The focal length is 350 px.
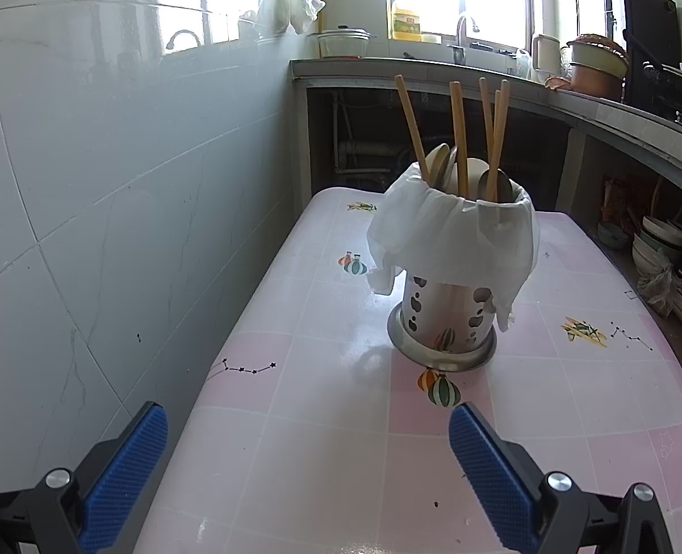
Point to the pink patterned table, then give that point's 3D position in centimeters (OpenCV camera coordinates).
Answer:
(333, 498), at (-0.2, 15.3, 20.9)

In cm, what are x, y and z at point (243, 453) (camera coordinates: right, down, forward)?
(-7.2, 13.4, 23.4)

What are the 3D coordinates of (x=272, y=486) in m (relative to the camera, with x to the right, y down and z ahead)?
(-0.046, 0.148, 0.214)

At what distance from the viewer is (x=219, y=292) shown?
0.780 metres

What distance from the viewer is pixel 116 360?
1.443 ft

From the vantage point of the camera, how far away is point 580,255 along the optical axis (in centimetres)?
52.3

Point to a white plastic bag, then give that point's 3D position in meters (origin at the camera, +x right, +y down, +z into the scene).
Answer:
[452,239], at (0.078, -0.027, 0.236)

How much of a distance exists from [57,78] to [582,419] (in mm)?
679

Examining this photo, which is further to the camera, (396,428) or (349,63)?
(349,63)

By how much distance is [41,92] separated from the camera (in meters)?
0.247

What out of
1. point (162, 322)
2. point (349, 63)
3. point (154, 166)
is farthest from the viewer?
point (349, 63)

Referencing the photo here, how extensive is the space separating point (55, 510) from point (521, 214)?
0.955 feet

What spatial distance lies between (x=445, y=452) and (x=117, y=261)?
0.483m

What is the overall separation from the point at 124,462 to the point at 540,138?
1768mm

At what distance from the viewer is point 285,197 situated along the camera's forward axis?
47.37 inches

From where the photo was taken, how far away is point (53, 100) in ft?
0.883

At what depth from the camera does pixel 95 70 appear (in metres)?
0.322

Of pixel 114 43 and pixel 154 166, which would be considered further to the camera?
pixel 154 166

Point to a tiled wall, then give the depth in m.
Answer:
(20, 214), 0.258 m

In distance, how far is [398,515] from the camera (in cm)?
19.8

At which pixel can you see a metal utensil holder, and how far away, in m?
[443,322], 0.302 m
